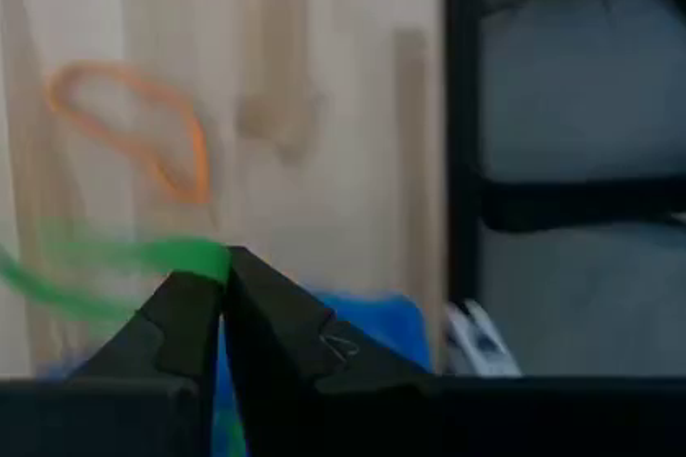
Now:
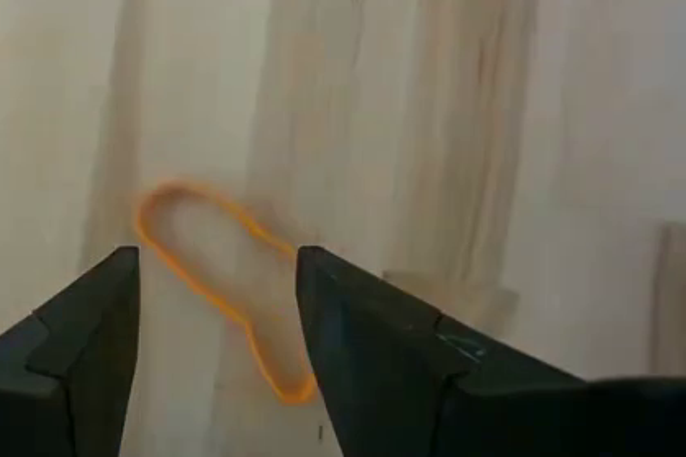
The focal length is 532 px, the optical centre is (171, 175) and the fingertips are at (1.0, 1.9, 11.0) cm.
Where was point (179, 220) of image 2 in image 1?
[80, 91]
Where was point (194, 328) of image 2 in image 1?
[110, 169]
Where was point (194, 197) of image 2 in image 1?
[88, 73]
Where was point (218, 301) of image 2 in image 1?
[124, 147]
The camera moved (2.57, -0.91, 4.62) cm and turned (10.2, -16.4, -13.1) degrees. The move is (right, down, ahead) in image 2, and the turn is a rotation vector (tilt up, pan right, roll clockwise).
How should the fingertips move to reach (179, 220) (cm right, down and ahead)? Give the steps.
Same point in image 1: (80, 91)
Lens distortion: small
With the camera's turn undone = (80, 91) rotated by (-10.2, 16.4, 13.1) degrees = (243, 186)
Shift in x = 243 − 179 = 64 px
Pixels from centre = 243 − 171 = 72 px
Depth = (focal length × move right − pixels from centre × move ahead) ÷ shift = (532 × 2.57 − 72 × 4.62) ÷ 64 = (1367.24 − 332.64) ÷ 64 = 1034.6 ÷ 64 = 16.2 cm
Right of the camera = (x − centre x) × depth ÷ focal length = (179 − 171) × 16.2 ÷ 532 = 0.2 cm
Down from the camera = (y − centre y) × depth ÷ focal length = (220 − 175) × 16.2 ÷ 532 = 1.4 cm
Offset = (right, down, depth) − fingertips = (0.2, 1.4, 16.2) − (1.0, 1.9, 11.0) = (-0.8, -0.5, 5.2) cm
If I closed now, would that point be between the fingertips? no
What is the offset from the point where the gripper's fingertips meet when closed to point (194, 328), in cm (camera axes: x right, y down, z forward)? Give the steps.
Same point in image 1: (110, 169)
Lens distortion: small
With the camera's turn undone = (110, 169) rotated by (-10.2, 16.4, 13.1) degrees = (255, 268)
Shift in x = 255 − 194 = 61 px
Pixels from centre = 255 − 171 = 84 px
Depth = (focal length × move right − pixels from centre × move ahead) ÷ shift = (532 × 2.57 − 84 × 4.62) ÷ 61 = (1367.24 − 388.08) ÷ 61 = 979.16 ÷ 61 = 16.1 cm
Right of the camera = (x − centre x) × depth ÷ focal length = (194 − 171) × 16.1 ÷ 532 = 0.7 cm
Down from the camera = (y − centre y) × depth ÷ focal length = (328 − 175) × 16.1 ÷ 532 = 4.6 cm
Offset = (right, down, depth) − fingertips = (0.7, 4.6, 16.1) − (1.0, 1.9, 11.0) = (-0.3, 2.7, 5.1) cm
If I closed now, would that point be between the fingertips? no
